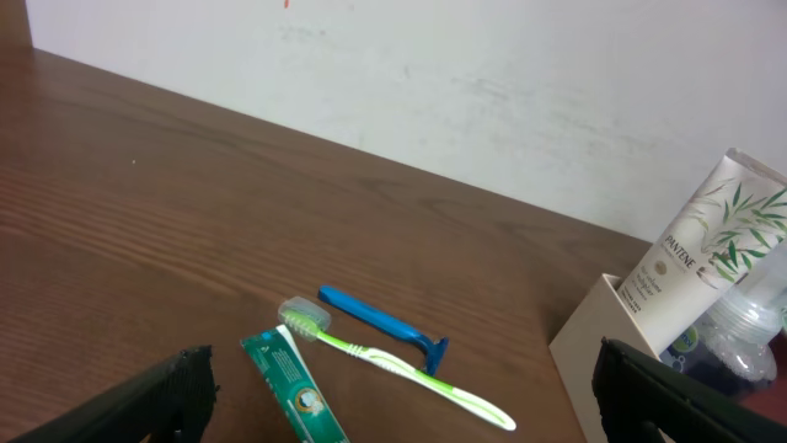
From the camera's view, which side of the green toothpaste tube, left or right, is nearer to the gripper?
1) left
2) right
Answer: 2
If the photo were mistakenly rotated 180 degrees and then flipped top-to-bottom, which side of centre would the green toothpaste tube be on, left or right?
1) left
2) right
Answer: 2
